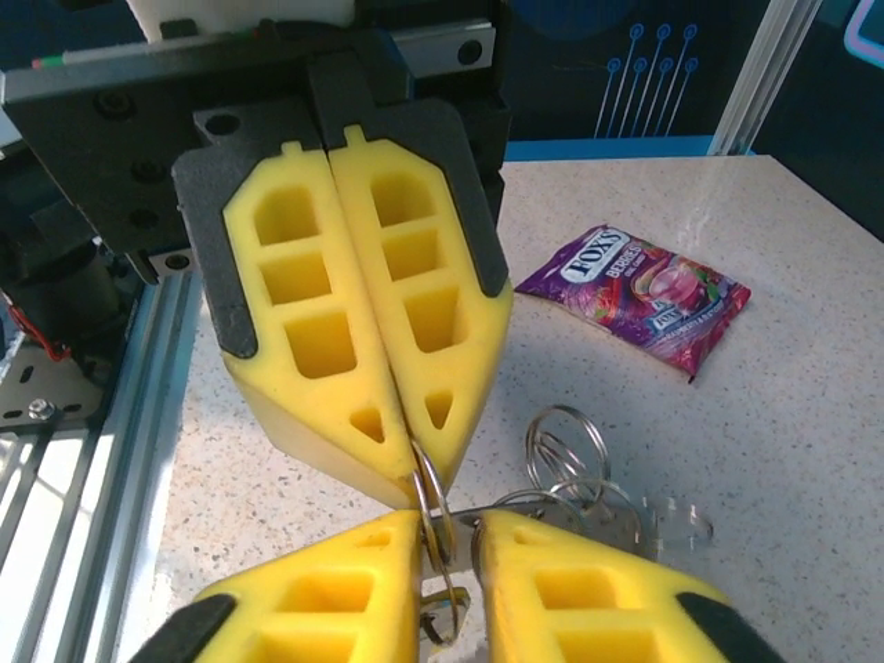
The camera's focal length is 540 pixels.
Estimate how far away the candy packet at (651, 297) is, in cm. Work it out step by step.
Actual span ≈ 16.3 cm
Edge pixels: (556, 251), (722, 333)
Span in pixels = √((722 − 556)² + (333 − 251)²) = 185 px
Depth = focal length × actual span ÷ span in pixels = 540 × 16.3 ÷ 185 = 47.6 cm
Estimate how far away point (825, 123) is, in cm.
65.5
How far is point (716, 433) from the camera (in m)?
0.386
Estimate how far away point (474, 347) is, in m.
0.094
